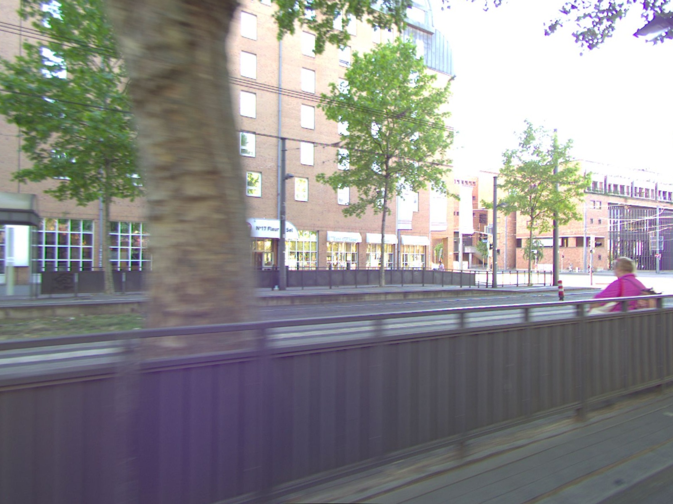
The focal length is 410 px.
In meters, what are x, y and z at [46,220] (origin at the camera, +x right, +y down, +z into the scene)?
(-16.80, -1.76, 23.92)

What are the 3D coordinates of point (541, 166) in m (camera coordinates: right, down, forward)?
(11.89, -4.75, 24.11)

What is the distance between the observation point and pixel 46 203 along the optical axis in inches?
931

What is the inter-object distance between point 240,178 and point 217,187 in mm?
347

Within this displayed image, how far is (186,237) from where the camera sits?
2.81m

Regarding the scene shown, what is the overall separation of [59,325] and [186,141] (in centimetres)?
883

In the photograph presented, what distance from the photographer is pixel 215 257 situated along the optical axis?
2864 mm

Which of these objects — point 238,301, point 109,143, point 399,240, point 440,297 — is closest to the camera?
point 238,301

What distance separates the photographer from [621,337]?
396cm

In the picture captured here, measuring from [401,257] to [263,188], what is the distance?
14.4m

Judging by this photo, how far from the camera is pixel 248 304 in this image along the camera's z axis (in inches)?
121

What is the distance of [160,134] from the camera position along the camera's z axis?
108 inches

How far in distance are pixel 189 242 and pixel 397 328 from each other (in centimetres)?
506

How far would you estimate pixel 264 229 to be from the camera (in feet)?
90.5

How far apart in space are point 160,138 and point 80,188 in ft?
52.2

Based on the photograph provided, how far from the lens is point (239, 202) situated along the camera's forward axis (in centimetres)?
308

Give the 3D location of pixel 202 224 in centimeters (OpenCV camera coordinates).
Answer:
(-91, -18, 283)

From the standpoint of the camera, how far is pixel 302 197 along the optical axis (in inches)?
1269

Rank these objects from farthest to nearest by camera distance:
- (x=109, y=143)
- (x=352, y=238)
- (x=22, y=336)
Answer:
(x=352, y=238)
(x=109, y=143)
(x=22, y=336)

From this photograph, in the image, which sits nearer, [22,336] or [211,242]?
[211,242]

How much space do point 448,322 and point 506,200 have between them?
21574 mm

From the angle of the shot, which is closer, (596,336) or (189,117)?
(189,117)
